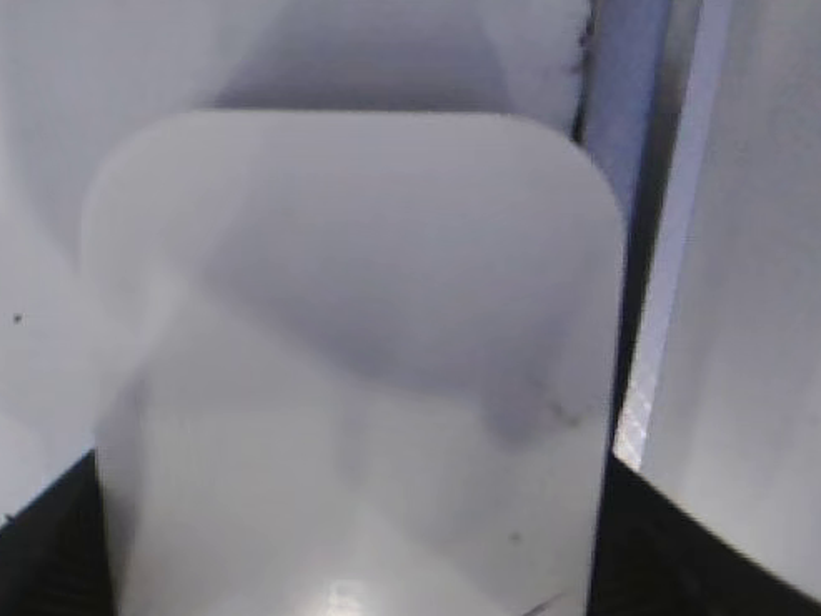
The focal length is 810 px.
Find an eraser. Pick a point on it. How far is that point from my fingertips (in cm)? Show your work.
Where the fingertips would meet: at (344, 493), depth ≈ 12.1 cm
Eraser: at (348, 422), depth ≈ 9.4 cm
Ahead = object depth - fingertip depth = 9.4 - 12.1 = -2.7 cm
Right of the fingertips ≈ 0.1 cm
Down from the fingertips ≈ -1.4 cm
Distance = √(ahead² + right² + down²) = √((-2.7)² + 0.1² + (-1.4)²) = 3.0 cm
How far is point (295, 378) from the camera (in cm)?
9.3
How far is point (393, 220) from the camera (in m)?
0.089
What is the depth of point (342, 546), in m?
0.098
